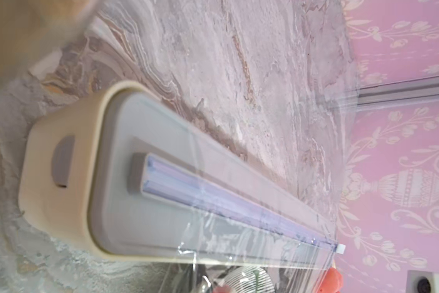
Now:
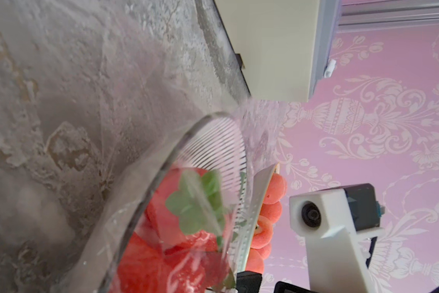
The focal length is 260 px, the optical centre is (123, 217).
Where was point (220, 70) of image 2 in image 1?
hidden
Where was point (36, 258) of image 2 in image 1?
out of view
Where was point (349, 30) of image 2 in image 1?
[408, 103]
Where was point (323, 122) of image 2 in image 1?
[392, 194]
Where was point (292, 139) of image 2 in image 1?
[358, 212]
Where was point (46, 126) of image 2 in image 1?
out of view
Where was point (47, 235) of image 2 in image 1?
out of view
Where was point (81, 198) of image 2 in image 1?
out of view
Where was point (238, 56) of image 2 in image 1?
hidden
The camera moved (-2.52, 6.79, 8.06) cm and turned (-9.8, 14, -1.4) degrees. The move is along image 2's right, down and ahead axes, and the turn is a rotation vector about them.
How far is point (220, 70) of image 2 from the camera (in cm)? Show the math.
Same point in image 1: hidden, so can't triangulate
Depth ≈ 20.8 cm
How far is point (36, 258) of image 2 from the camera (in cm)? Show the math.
Same point in image 1: out of view, so can't triangulate
Depth ≈ 9.7 cm
